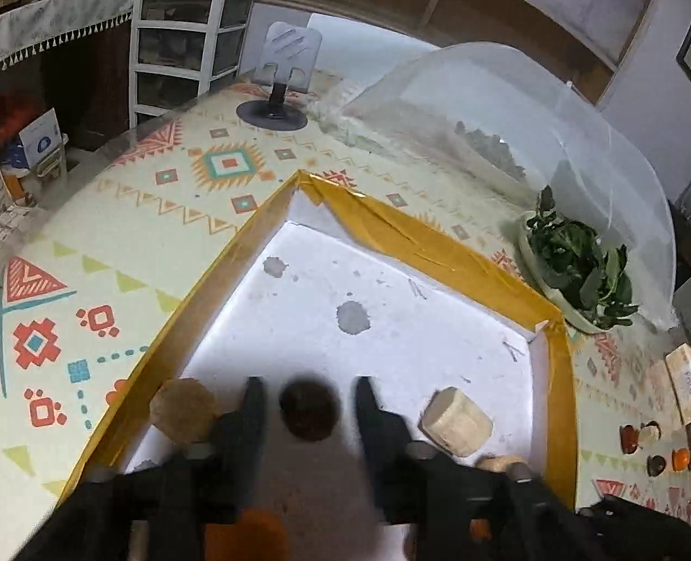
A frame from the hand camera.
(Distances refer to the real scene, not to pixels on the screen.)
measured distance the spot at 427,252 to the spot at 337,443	14cm.
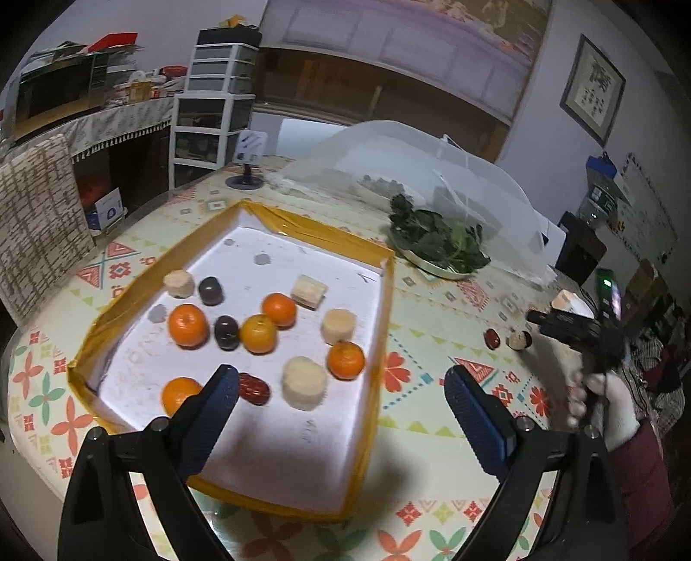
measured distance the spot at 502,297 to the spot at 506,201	26cm.
